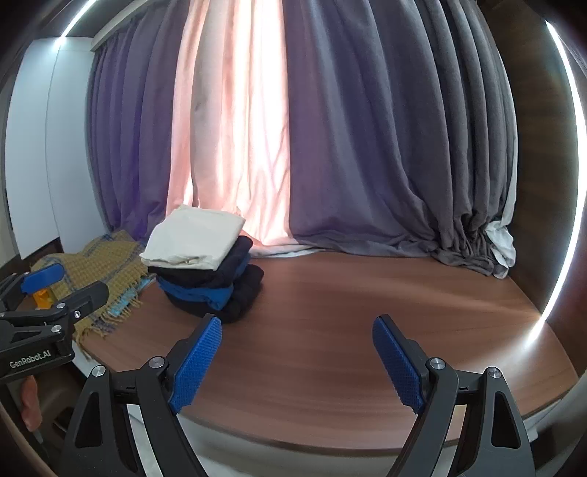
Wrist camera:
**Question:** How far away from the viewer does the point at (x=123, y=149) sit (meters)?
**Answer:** approximately 0.659 meters

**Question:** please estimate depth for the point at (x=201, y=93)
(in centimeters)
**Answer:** approximately 52.1 centimeters

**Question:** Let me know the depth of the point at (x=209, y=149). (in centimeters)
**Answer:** approximately 60.7 centimeters

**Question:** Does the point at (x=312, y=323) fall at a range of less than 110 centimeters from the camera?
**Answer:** yes

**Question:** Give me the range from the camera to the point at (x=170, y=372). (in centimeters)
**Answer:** approximately 6.6 centimeters

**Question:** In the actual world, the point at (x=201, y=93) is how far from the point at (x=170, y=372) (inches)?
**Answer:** approximately 29.1 inches

